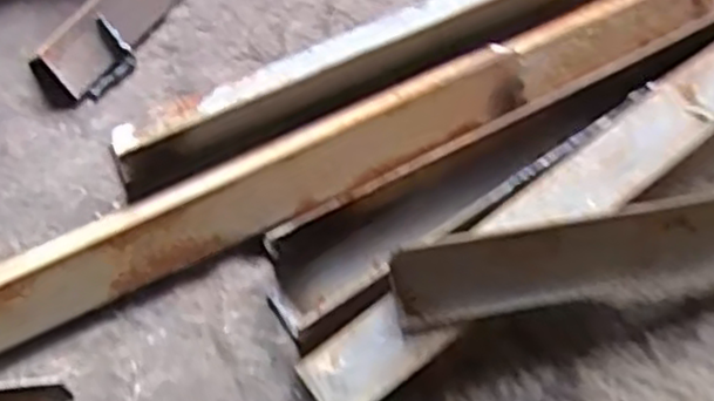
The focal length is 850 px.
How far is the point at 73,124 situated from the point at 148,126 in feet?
0.18

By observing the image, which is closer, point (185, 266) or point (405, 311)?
point (405, 311)

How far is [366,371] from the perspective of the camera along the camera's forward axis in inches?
17.41

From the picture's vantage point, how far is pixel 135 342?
0.49 m

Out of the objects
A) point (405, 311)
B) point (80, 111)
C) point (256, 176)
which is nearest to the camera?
point (405, 311)

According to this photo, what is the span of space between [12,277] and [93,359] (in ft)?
0.22

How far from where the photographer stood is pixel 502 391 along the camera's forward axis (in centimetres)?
48.9

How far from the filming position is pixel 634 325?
1.663ft

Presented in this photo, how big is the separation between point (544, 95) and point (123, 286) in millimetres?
276

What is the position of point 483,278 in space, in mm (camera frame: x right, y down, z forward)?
(67, 41, 462)

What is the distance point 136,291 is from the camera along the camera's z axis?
1.628 ft

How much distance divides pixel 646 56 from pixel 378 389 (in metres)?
0.26

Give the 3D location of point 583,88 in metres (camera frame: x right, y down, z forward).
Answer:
(0.136, -0.068, 0.526)

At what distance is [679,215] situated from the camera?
1.609ft

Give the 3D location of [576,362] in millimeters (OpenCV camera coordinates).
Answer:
(123, 91, 497)

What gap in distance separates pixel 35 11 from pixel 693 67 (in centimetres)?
43.6

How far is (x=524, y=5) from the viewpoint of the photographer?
1.851ft

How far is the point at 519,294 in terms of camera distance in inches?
18.26

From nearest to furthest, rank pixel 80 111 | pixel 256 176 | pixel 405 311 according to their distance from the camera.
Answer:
pixel 405 311 → pixel 256 176 → pixel 80 111

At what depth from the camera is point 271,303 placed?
1.632ft

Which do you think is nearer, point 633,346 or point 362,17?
point 633,346

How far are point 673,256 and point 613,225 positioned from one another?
3.9 centimetres

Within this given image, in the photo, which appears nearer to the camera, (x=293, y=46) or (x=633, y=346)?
(x=633, y=346)
